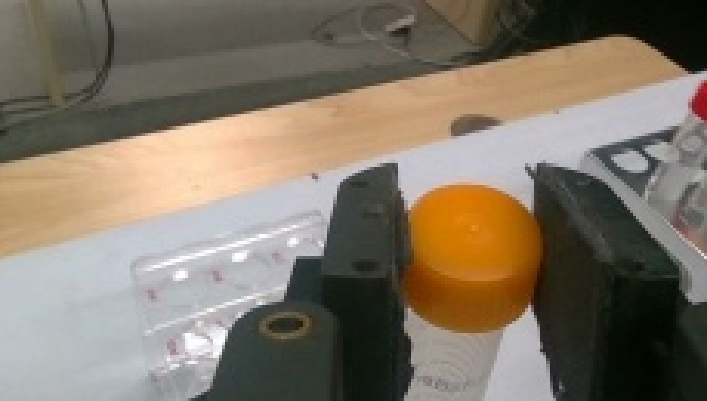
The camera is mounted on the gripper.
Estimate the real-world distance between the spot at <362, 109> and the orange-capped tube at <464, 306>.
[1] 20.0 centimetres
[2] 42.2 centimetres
2
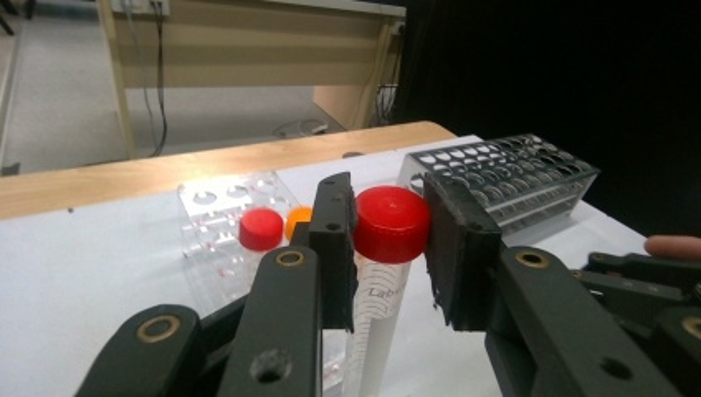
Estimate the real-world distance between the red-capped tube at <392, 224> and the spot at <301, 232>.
2.5 centimetres.
